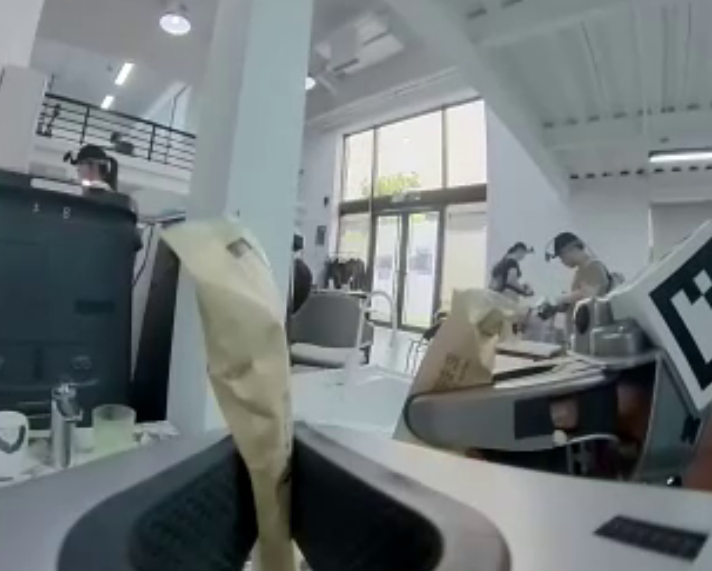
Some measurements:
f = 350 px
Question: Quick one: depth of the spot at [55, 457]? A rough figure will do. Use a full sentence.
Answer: The picture puts the spot at [55, 457] at a depth of 0.4 m.

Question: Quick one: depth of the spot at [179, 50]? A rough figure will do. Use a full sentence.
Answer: The picture puts the spot at [179, 50] at a depth of 4.4 m.

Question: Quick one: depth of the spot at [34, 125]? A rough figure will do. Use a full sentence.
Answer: The picture puts the spot at [34, 125] at a depth of 1.3 m.

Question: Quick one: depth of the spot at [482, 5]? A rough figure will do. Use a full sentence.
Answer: The picture puts the spot at [482, 5] at a depth of 1.9 m.

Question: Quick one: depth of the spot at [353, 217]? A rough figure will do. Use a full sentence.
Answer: The picture puts the spot at [353, 217] at a depth of 6.8 m.

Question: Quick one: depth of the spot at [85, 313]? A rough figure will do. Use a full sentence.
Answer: The picture puts the spot at [85, 313] at a depth of 0.8 m.

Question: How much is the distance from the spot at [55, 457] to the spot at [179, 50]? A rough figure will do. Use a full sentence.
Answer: The distance separating the spot at [55, 457] and the spot at [179, 50] is roughly 6.0 m.

